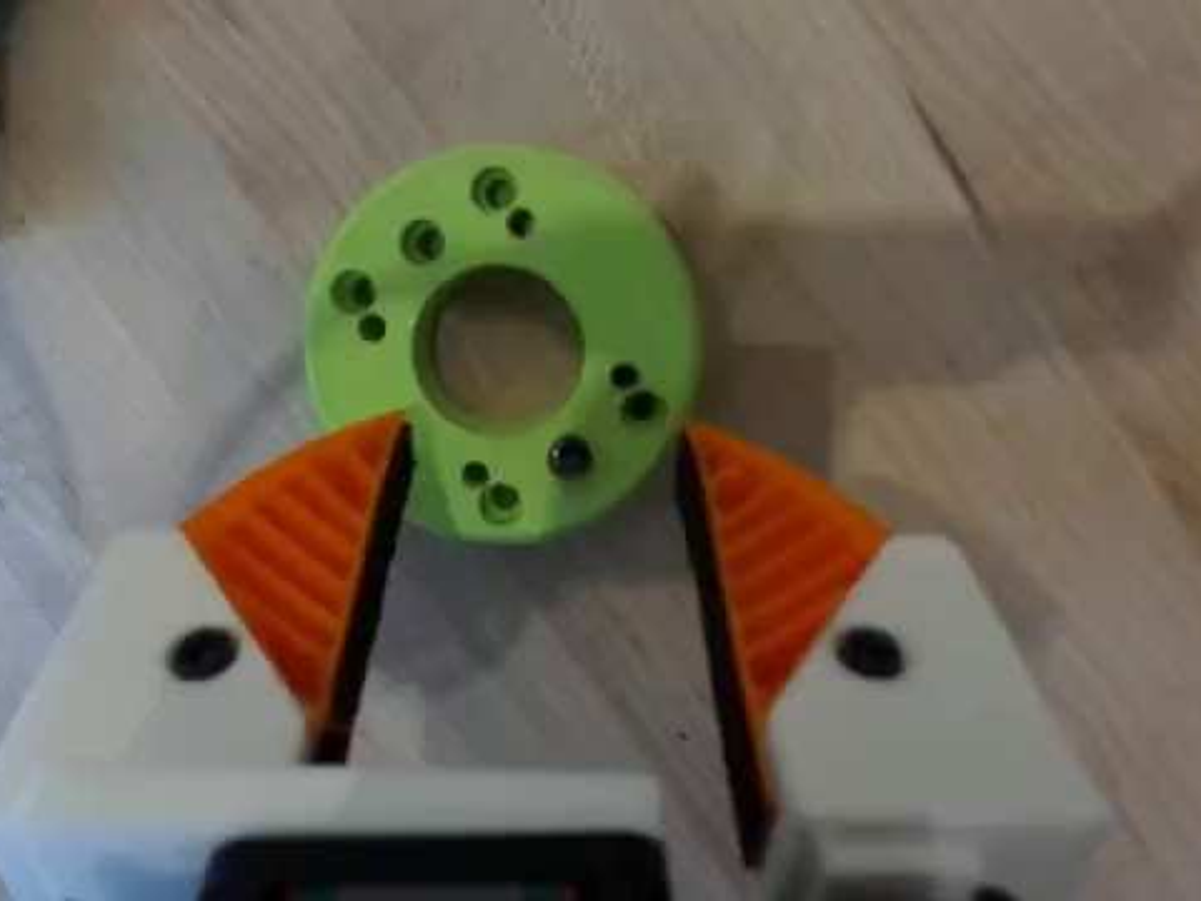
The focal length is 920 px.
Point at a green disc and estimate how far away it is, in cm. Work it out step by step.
Location: (519, 208)
Edge pixels: (370, 194), (640, 480)
Size in pixels = √((640 − 370)² + (480 − 194)²) = 393 px
True size ≈ 8.6 cm
Distance from the camera = focal length × true size / size in pixels = 920 × 8.6 / 393 = 20.1 cm
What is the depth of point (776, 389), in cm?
21.6
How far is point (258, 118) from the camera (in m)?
0.217
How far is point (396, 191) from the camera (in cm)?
19.9
